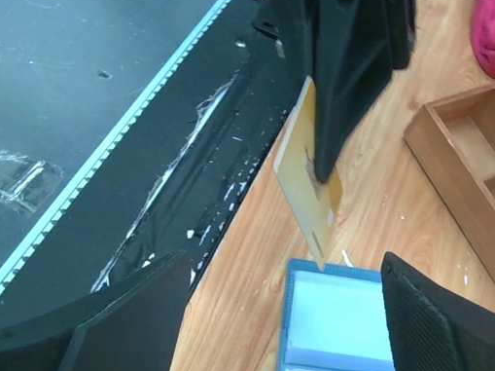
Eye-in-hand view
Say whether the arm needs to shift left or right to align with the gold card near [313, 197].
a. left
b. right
b. right
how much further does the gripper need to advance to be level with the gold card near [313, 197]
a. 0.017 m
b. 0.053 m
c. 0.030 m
b. 0.053 m
